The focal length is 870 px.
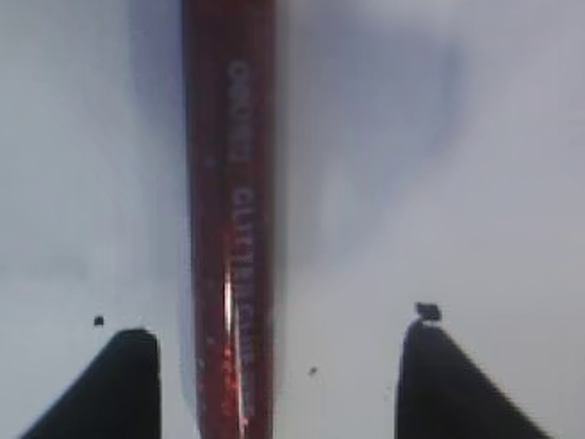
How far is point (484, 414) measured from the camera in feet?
0.31

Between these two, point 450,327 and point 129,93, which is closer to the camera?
point 129,93

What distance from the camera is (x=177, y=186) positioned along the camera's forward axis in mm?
148

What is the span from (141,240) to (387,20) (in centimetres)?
5.6

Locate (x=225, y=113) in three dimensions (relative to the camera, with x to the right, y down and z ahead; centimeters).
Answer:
(-1.0, -1.6, 13.3)

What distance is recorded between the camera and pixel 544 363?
0.17 m

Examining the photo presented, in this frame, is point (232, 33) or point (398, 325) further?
point (398, 325)

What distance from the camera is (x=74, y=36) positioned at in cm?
13.4

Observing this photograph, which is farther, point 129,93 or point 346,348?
point 346,348

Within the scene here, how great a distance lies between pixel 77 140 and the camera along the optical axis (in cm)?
14.3

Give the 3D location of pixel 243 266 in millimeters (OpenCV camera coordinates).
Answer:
(-8, 8, 146)

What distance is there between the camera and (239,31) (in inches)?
4.93

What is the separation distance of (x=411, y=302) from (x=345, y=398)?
25 mm

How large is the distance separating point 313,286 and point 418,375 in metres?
0.06

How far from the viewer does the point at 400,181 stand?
0.15 meters

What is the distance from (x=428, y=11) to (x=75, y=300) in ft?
0.26

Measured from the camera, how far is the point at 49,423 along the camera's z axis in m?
0.09

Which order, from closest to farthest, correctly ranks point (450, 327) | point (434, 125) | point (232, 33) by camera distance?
point (232, 33) < point (434, 125) < point (450, 327)

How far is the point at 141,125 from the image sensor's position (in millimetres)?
142

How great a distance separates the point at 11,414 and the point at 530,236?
0.10 meters

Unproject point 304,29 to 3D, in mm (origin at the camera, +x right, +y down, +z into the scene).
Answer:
(2, -30, 137)

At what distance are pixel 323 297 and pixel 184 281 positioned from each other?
0.03 metres

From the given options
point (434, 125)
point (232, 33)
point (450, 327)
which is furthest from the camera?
point (450, 327)
